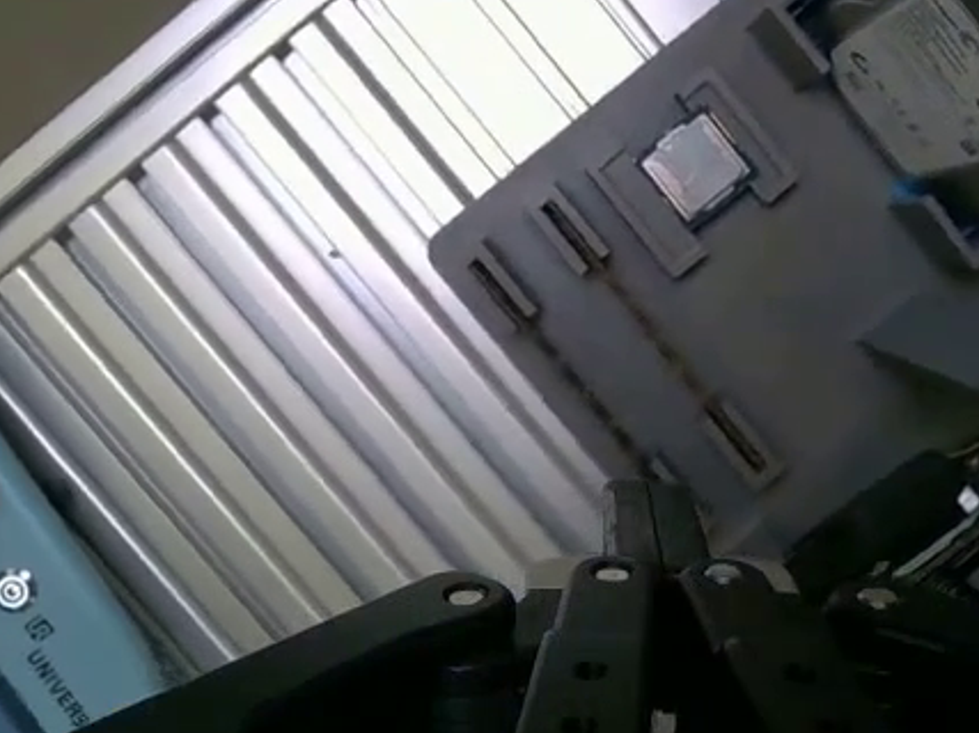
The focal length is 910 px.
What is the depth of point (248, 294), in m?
0.377
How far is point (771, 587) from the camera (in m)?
0.115
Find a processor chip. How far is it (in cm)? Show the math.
Position in the image: (695, 166)
Edge pixels: (670, 133), (724, 201)
Size in pixels = √((724 − 670)² + (201 − 133)²) = 87 px
Actual size ≈ 3.4 cm
Depth = focal length × actual size ÷ size in pixels = 910 × 3.4 ÷ 87 = 35.6 cm
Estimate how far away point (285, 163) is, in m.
0.375
